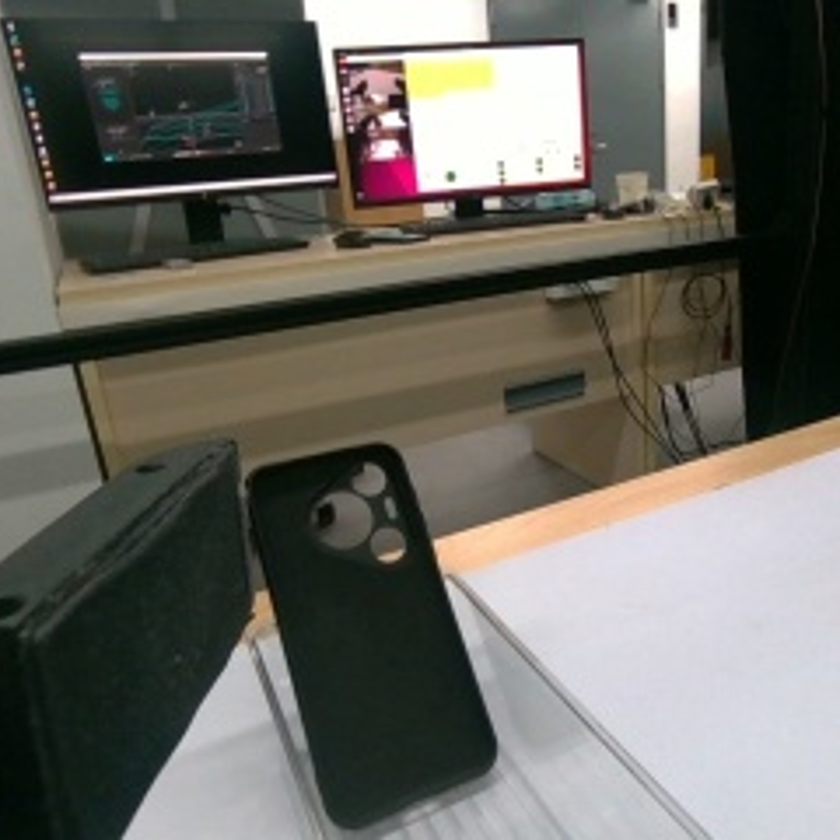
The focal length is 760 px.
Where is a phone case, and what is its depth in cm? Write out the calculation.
Location: (400, 736)
Opposite edges: (289, 654), (445, 602)
Apparent span = √((445 − 289)² + (654 − 602)²) = 164 px
Actual span ≈ 7.4 cm
Distance = focal length × actual span ÷ apparent span = 760 × 7.4 ÷ 164 = 34.3 cm
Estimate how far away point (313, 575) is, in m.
0.354
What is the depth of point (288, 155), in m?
1.698
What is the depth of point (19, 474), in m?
1.256
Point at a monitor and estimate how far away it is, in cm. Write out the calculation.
Location: (463, 113)
Opposite edges: (343, 133), (584, 125)
Apparent span = √((584 − 343)² + (133 − 125)²) = 241 px
Actual span ≈ 58.5 cm
Distance = focal length × actual span ÷ apparent span = 760 × 58.5 ÷ 241 = 184.5 cm
